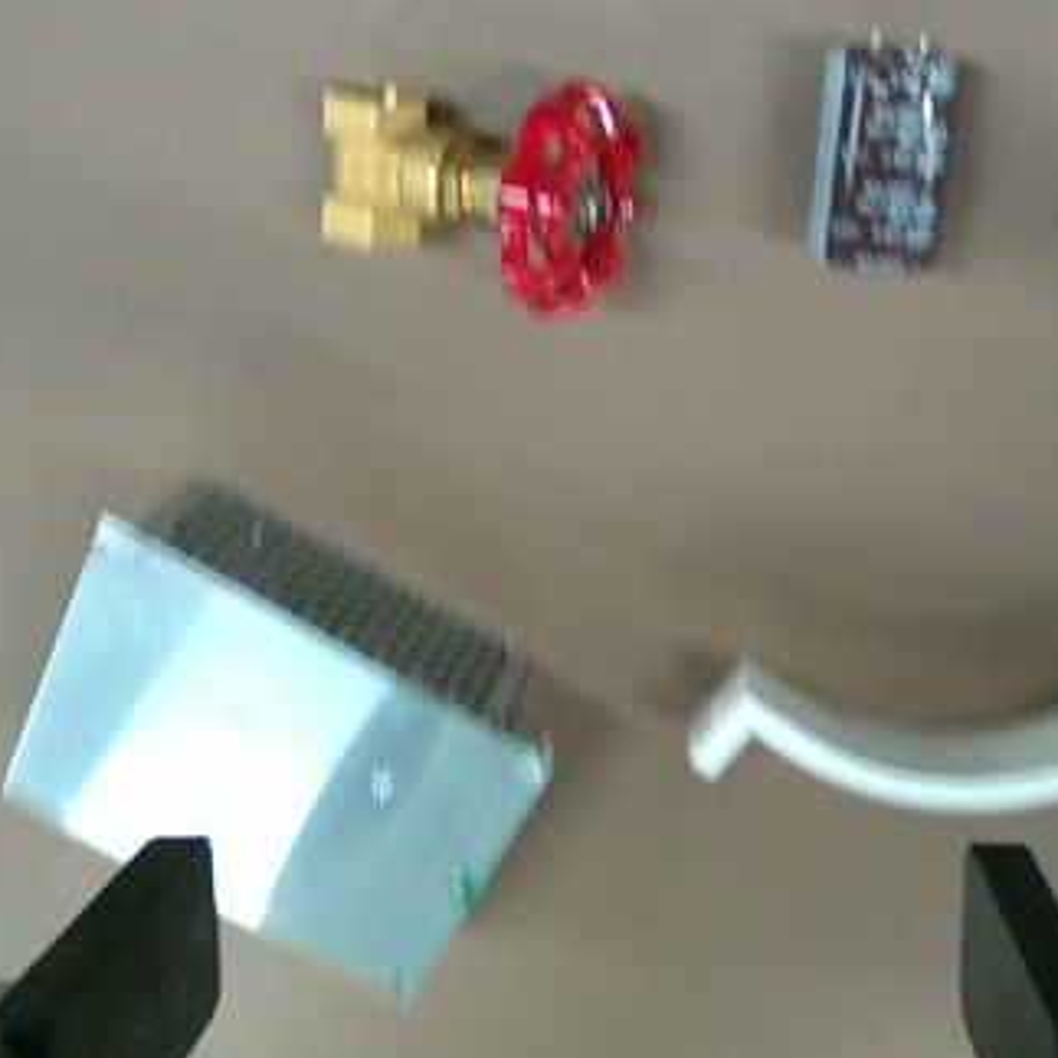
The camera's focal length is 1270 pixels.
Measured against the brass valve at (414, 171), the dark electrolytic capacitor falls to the right in the image.
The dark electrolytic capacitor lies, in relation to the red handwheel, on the right side of it in the image.
